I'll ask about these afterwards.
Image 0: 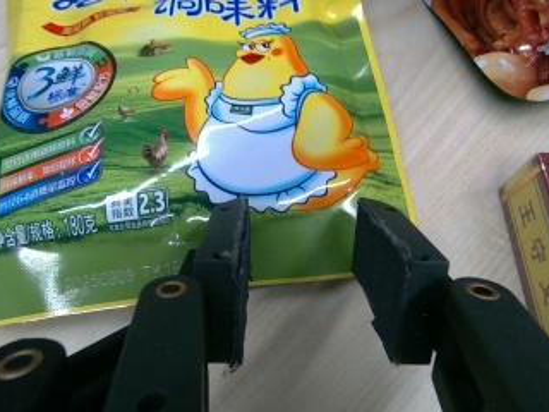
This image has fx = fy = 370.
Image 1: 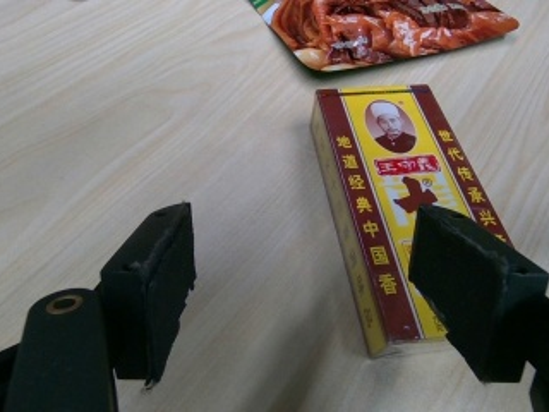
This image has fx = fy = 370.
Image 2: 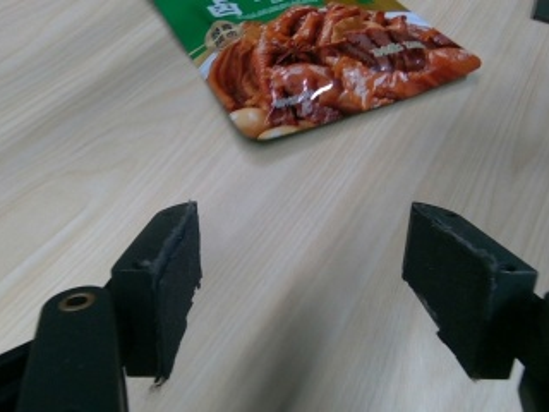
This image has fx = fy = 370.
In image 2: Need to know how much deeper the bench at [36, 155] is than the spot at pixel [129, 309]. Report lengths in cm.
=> Roughly 11.6 cm
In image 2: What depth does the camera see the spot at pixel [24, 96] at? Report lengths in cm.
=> Roughly 20.8 cm
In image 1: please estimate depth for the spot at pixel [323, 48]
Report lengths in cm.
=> Roughly 22.2 cm
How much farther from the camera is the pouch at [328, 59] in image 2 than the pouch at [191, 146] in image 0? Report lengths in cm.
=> 10.8 cm
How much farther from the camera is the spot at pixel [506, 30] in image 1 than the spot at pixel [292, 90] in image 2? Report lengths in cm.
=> 4.7 cm
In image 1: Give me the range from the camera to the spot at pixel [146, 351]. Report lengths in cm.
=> Roughly 6.9 cm
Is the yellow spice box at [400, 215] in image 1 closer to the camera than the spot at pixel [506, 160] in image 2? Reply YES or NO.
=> YES
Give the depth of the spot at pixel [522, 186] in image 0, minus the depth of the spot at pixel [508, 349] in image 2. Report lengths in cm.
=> 4.1 cm
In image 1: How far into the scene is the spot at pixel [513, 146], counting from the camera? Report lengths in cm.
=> Roughly 20.1 cm
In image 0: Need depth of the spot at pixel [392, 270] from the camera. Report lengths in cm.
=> Roughly 7.5 cm
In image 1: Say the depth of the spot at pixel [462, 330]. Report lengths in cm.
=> Roughly 7.9 cm
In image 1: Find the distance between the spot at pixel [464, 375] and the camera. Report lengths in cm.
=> Roughly 13.7 cm
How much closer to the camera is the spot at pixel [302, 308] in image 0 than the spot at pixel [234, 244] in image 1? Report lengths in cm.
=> 4.4 cm
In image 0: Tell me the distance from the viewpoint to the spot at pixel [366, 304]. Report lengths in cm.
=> Roughly 11.5 cm
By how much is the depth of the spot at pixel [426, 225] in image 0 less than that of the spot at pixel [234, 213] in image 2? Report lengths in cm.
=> 4.7 cm
